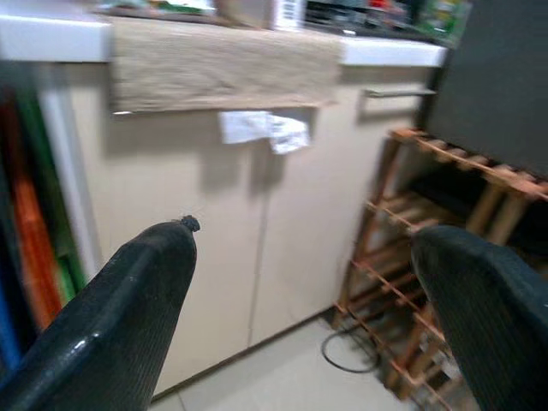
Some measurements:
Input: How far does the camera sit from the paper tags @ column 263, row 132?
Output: 20.2 inches
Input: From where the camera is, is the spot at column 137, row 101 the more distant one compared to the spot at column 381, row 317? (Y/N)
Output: N
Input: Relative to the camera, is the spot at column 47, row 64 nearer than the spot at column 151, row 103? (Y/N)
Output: Y
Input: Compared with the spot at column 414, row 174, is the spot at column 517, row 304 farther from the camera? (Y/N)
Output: N
